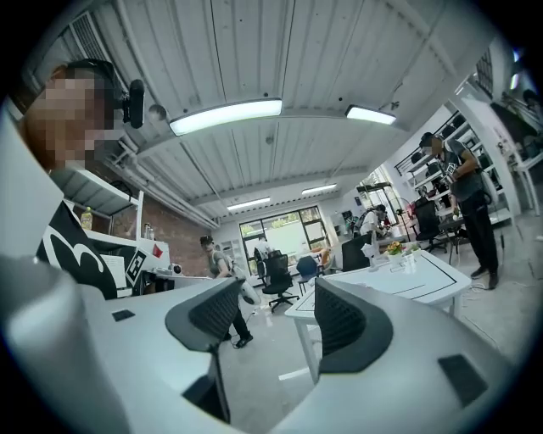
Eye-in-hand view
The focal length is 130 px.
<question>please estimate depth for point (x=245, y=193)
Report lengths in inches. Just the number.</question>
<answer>128.2</answer>
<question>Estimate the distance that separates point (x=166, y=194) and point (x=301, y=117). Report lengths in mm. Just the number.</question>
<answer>2653</answer>
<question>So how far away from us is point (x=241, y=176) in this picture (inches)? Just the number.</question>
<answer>112.4</answer>
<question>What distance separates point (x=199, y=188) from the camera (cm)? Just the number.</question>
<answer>280.7</answer>
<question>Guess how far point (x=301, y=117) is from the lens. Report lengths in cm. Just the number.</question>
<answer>145.9</answer>
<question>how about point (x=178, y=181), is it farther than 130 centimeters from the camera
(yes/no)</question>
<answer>Yes</answer>
